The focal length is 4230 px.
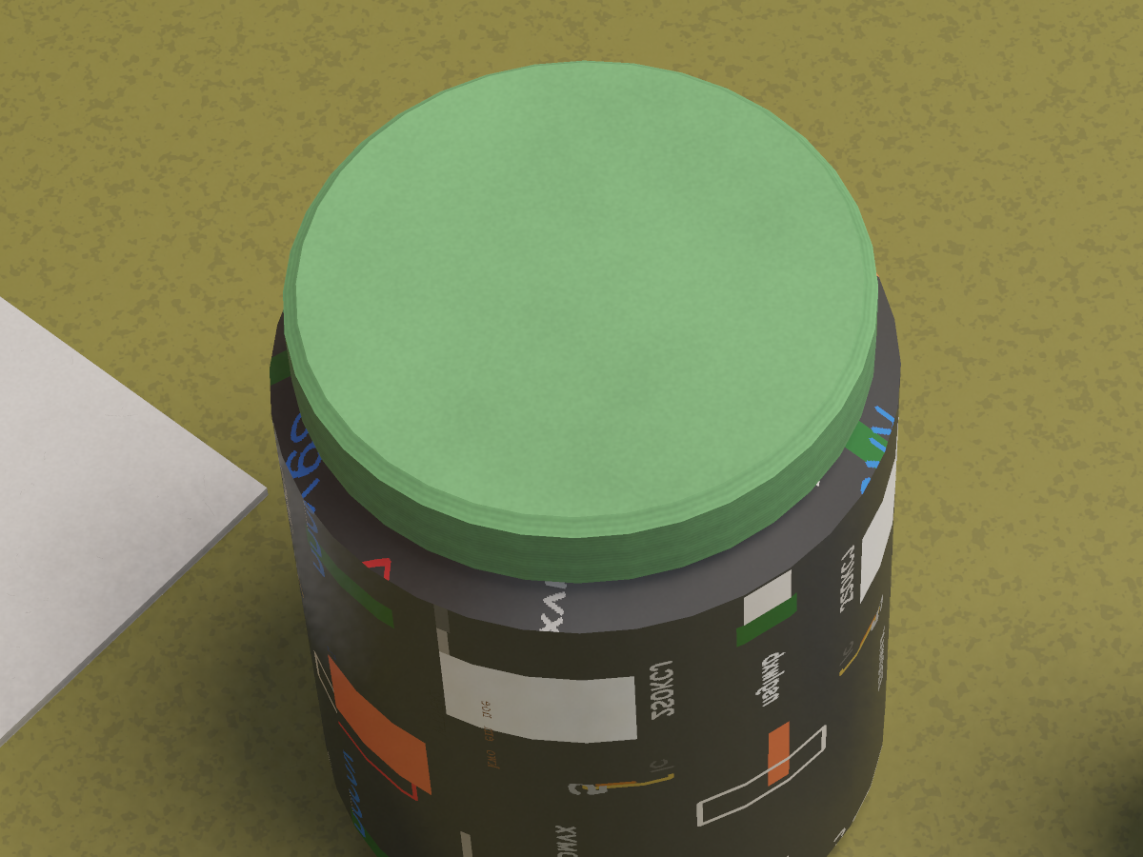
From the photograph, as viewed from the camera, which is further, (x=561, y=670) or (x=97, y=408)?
(x=97, y=408)

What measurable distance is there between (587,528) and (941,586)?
0.474ft

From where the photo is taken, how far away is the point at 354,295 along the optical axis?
0.583m

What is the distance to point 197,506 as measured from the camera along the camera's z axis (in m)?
0.705

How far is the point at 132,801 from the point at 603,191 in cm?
14.5

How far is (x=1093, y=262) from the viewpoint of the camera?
0.730 m

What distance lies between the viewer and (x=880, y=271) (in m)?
0.730

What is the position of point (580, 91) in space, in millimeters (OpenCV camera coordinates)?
(1, -48, 603)

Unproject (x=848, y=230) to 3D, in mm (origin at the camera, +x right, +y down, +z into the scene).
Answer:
(38, -27, 587)

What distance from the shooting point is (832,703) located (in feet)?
2.037

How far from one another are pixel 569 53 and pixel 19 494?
13.2cm

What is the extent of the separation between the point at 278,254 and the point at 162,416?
1.57 inches

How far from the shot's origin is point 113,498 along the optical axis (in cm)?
70.6

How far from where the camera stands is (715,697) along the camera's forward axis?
1.952ft

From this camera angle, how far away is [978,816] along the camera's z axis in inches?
26.29

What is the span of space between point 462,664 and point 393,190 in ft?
0.220

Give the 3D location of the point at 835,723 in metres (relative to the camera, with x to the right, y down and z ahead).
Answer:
(0.039, 0.044, 0.627)

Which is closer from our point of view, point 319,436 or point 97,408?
point 319,436

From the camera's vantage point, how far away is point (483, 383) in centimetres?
57.4

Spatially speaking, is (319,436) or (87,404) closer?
(319,436)
